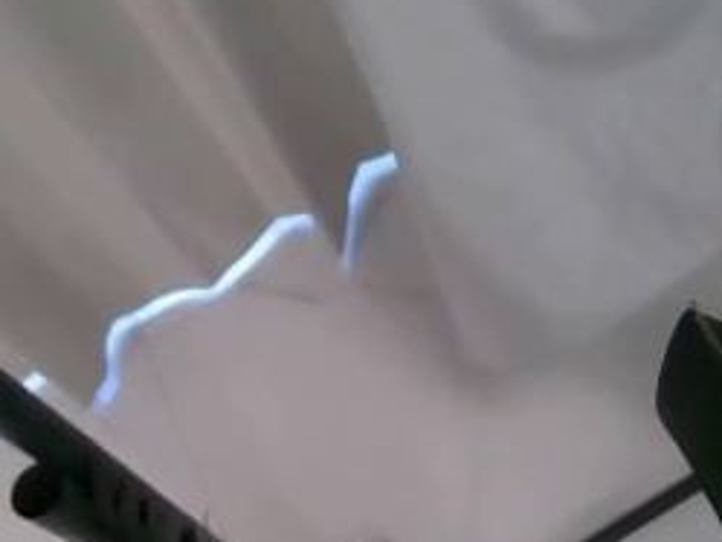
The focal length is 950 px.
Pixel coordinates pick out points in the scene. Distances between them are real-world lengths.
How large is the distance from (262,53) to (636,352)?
21.65 inches

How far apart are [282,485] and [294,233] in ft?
1.254

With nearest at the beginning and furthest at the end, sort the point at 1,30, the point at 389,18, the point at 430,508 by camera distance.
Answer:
the point at 389,18 < the point at 1,30 < the point at 430,508

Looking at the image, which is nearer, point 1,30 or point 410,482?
point 1,30

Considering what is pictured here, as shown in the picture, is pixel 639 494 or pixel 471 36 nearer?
pixel 471 36

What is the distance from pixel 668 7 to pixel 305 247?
964mm

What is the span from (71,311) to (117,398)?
15.5 centimetres

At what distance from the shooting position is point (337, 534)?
1129mm

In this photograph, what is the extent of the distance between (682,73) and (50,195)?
2.793ft

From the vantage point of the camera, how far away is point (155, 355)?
4.467 feet

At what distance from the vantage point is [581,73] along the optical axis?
1.623 ft

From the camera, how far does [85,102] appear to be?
1.061m

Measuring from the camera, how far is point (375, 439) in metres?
1.185

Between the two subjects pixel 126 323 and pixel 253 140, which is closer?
pixel 253 140

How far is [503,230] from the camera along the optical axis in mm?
604

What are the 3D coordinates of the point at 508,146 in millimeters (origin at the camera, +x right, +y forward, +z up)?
(79, 547, 67)

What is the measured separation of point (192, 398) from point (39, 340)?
22.8 centimetres

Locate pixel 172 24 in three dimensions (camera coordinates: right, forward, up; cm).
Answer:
(-20.3, 101.9, 26.2)

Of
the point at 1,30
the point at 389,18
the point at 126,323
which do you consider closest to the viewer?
the point at 389,18

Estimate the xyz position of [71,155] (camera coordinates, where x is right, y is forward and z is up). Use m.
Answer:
(-0.345, 1.103, 0.138)

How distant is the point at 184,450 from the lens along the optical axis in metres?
1.257

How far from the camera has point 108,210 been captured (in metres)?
1.198

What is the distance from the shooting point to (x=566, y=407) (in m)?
1.136
